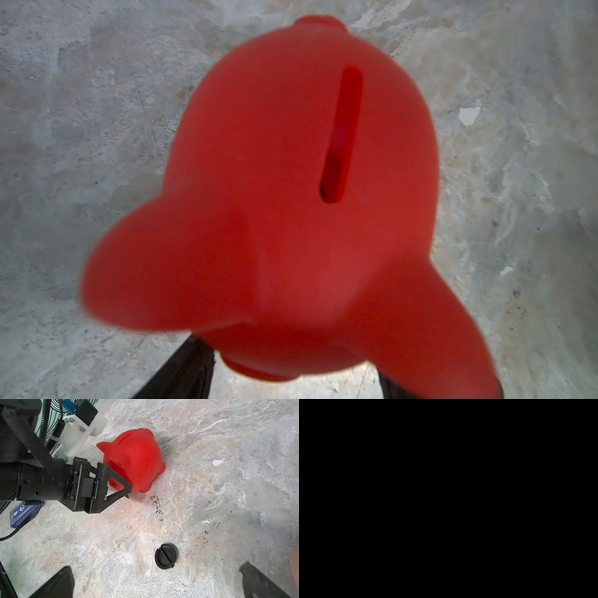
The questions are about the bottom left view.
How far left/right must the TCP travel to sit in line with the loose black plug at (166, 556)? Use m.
Approximately 0.019 m right.

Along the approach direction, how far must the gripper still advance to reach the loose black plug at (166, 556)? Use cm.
The loose black plug at (166, 556): 13.1 cm.

